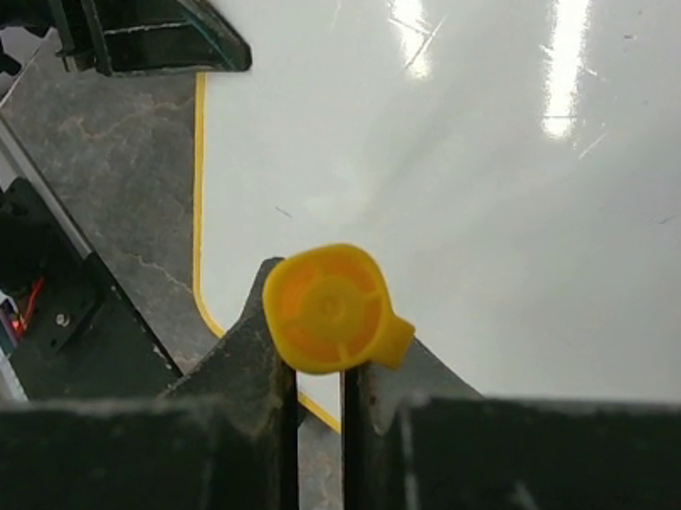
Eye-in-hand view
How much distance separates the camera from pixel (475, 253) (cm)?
25.5 cm.
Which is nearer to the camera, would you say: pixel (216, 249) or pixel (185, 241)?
Pixel (216, 249).
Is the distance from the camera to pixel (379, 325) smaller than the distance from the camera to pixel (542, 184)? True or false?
True.
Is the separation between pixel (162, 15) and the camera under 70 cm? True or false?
True.
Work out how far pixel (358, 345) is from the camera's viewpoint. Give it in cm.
9.0 cm.
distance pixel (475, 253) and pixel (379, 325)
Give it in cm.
17.2 cm.
